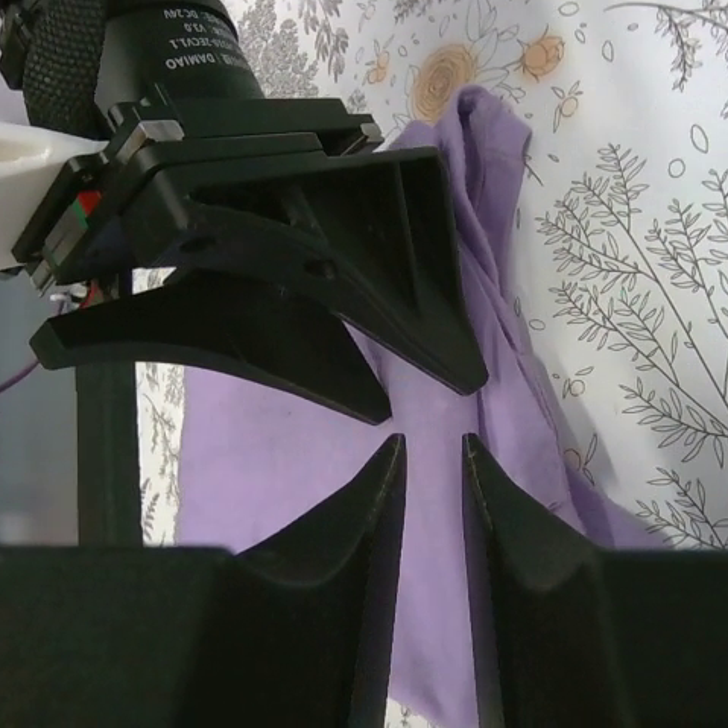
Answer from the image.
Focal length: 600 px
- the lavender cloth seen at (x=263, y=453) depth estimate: 28.8 cm.
